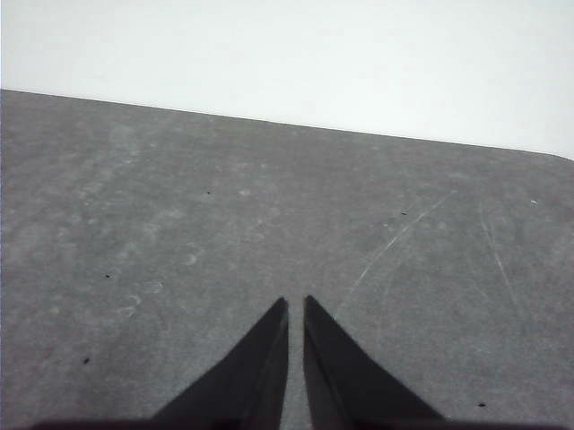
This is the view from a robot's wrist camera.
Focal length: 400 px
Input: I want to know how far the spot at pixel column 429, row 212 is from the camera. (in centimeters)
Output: about 48.1cm
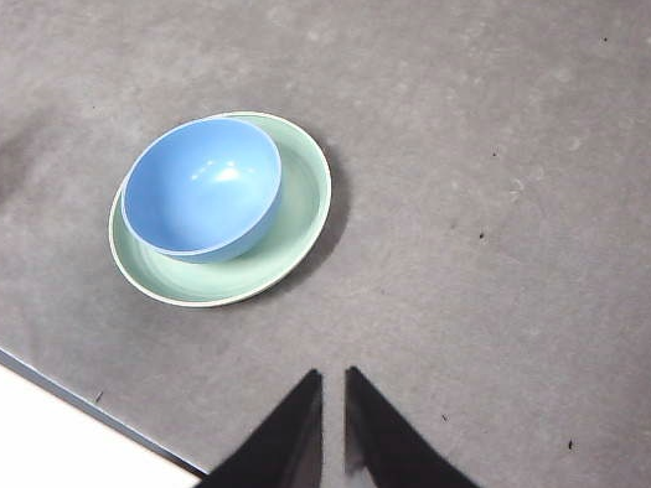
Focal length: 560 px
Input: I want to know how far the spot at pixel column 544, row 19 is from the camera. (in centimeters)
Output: about 55.1cm
